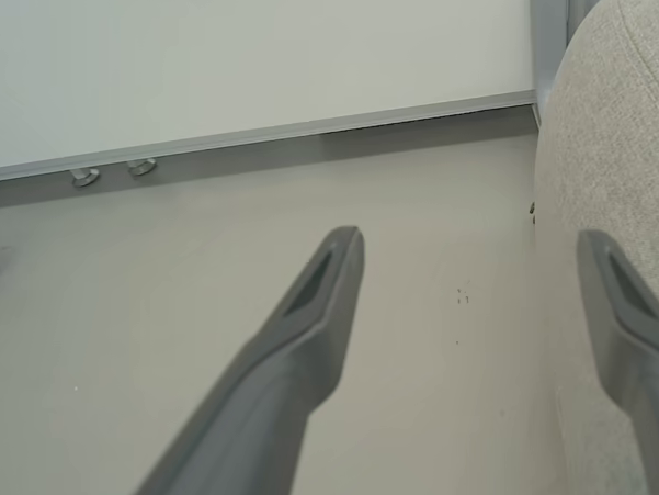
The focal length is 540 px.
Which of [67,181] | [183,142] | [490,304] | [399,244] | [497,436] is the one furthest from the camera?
[67,181]

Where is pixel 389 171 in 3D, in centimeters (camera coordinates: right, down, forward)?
(7.9, -9.9, 70.1)

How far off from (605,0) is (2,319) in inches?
28.86

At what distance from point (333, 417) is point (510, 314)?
0.612 ft

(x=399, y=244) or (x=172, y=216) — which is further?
(x=172, y=216)

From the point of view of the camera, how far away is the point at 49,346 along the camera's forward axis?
2.203 feet

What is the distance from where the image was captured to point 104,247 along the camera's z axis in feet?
2.51

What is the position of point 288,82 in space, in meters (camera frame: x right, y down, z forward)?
(-0.048, -0.199, 0.661)

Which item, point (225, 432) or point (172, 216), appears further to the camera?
point (172, 216)

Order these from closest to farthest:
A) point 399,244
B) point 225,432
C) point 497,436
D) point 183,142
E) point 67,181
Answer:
point 225,432
point 497,436
point 399,244
point 183,142
point 67,181

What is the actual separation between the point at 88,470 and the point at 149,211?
1.150ft

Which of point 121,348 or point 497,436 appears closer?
point 497,436

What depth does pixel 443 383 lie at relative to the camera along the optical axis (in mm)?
482

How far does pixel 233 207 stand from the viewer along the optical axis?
74.4 cm

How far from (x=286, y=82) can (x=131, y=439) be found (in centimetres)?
40.7

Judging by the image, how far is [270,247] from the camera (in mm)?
672

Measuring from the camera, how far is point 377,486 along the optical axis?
0.44 metres

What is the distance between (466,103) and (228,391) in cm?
62.9

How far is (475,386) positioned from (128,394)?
340mm

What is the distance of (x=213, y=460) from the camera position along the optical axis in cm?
7.0

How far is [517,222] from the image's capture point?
0.58 m

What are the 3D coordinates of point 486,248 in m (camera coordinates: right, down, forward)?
(0.168, 0.003, 0.565)

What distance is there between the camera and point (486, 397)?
1.504 ft
